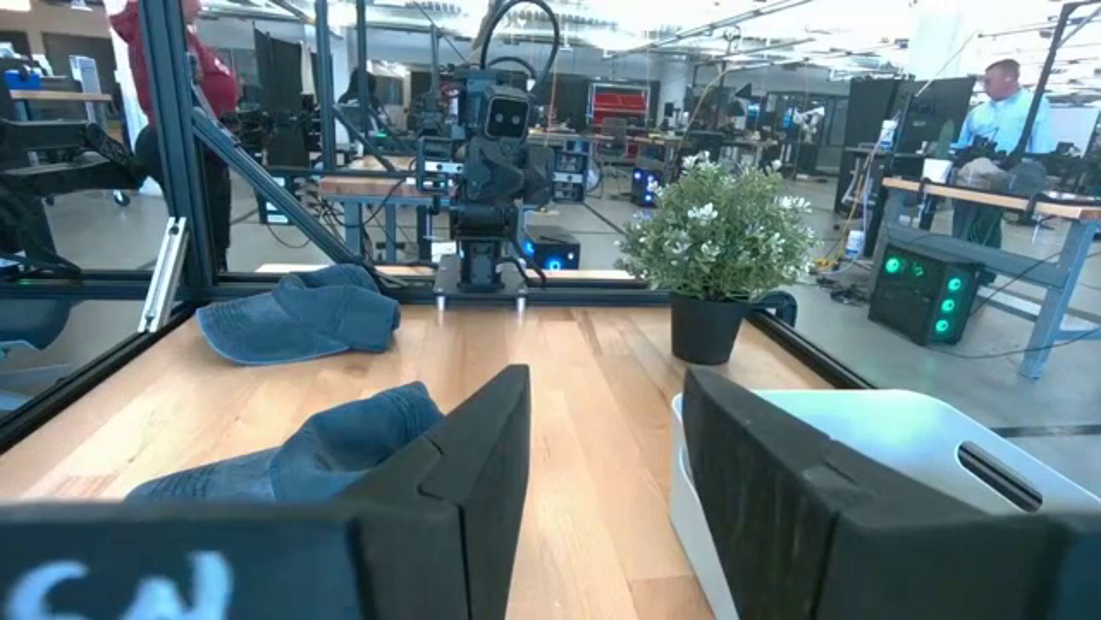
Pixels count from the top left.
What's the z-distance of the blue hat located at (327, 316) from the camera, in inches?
23.6 in
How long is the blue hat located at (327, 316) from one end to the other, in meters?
0.193 m
